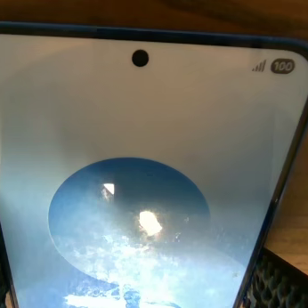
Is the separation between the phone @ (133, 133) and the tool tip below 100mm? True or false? true
